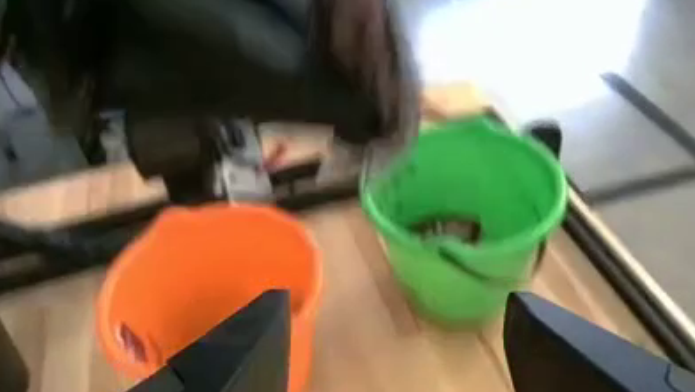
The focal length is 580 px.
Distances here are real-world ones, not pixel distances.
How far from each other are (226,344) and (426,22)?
303.1cm

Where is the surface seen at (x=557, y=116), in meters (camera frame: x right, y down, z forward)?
(0.808, -0.305, 2.218)

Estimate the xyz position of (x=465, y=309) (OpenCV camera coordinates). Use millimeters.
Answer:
(102, 99, 494)

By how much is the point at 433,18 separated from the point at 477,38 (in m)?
0.311

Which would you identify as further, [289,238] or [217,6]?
[289,238]

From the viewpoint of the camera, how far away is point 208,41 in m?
0.130

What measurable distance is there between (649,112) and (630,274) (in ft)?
6.251

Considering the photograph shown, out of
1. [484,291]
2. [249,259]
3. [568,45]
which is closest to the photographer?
[484,291]

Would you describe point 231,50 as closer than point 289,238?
Yes

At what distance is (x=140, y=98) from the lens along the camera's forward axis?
0.146 m

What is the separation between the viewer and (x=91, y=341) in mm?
565

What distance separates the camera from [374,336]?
53.1 cm

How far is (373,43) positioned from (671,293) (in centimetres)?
167.2

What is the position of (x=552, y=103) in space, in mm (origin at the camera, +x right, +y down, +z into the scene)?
(811, -363, 2287)

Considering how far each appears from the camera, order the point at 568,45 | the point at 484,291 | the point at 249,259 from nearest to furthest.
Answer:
the point at 484,291 < the point at 249,259 < the point at 568,45

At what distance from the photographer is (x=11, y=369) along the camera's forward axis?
50.6 cm

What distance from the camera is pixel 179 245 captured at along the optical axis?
1.581ft

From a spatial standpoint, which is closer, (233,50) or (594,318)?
(233,50)

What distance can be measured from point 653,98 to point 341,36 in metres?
2.462

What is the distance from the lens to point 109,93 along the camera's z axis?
0.146 metres

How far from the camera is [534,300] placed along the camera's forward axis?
0.098 m

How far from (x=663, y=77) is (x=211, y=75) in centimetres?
262.5

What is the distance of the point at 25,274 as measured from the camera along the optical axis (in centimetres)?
62.8
